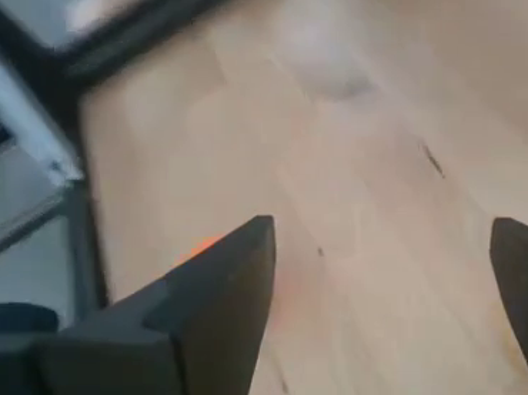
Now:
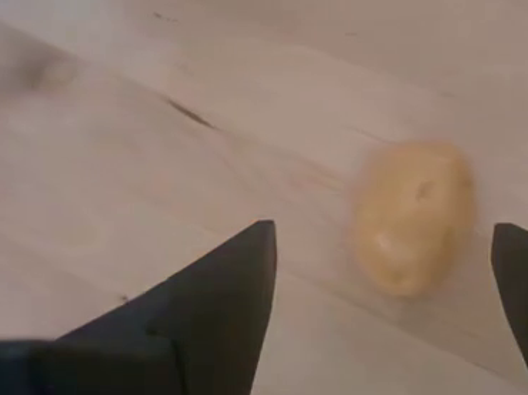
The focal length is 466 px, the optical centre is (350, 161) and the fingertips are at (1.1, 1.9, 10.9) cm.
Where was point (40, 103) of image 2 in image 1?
[344, 109]
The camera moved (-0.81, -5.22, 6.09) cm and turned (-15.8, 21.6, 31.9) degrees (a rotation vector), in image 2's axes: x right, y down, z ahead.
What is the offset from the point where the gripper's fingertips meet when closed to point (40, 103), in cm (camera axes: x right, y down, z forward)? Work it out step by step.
Same point in image 1: (344, 109)
Lens distortion: small
Corrected for the turn = (344, 109) rotated by (15.8, -21.6, -31.9) degrees = (88, 32)
Shift in y = 32 - 103 = -71 px
Pixels from centre = 32 - 161 = -129 px
Depth = (focal length * move down - pixels from centre * move ahead) / shift = (466 * (-5.22) - (-129) * 6.09) / (-71) = (-2432.52 - (-785.61)) / (-71) = -1646.91 / (-71) = 23.2 cm
Right of the camera: about -15.7 cm
Down from the camera: about -2.9 cm
From the fingertips = (right, down, depth) - fingertips = (-15.7, -2.9, 23.2) - (1.1, 1.9, 10.9) = (-16.8, -4.8, 12.3) cm
If I closed now, would that point be between the fingertips? no
